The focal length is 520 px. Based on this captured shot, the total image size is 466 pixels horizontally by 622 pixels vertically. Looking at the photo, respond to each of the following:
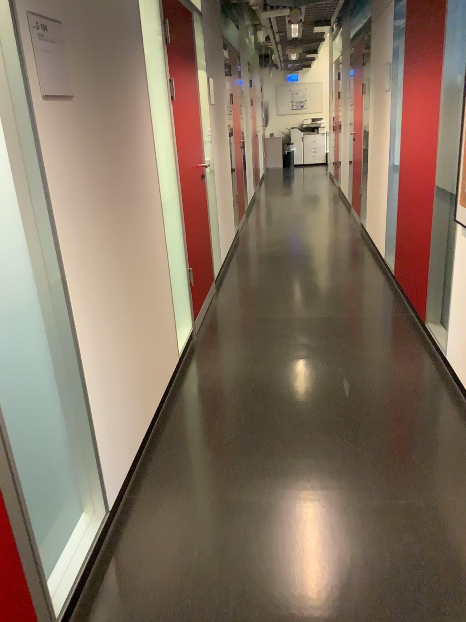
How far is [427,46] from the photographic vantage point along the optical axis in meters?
3.27

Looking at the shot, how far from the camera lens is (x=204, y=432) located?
247cm

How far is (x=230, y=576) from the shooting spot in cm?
169

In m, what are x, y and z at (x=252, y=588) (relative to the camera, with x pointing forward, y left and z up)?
(1.64, -0.06, -0.90)

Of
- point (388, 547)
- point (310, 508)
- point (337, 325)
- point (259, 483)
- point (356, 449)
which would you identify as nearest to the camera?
point (388, 547)

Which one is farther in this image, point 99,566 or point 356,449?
point 356,449

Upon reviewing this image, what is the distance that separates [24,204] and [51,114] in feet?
0.90

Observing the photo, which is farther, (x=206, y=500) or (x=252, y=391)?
(x=252, y=391)

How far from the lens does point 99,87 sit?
1.90m

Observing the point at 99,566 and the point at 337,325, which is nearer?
the point at 99,566

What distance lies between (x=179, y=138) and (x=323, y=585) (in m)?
2.67

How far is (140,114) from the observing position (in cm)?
238

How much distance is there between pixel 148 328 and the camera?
240cm

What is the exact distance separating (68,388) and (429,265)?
7.53 feet

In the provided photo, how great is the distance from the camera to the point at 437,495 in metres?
1.96

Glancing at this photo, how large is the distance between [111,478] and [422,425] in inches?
55.5

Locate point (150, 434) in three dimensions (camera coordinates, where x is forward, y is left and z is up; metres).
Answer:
(2.41, 0.38, -0.61)

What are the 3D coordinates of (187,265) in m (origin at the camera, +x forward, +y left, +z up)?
(3.56, 0.31, 0.27)

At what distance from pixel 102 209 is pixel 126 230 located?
270 mm

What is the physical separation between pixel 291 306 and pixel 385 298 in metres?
0.73

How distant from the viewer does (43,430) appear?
5.26 feet

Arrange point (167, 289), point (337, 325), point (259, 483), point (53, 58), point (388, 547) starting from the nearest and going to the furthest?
point (53, 58), point (388, 547), point (259, 483), point (167, 289), point (337, 325)

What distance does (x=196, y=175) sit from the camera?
380 cm
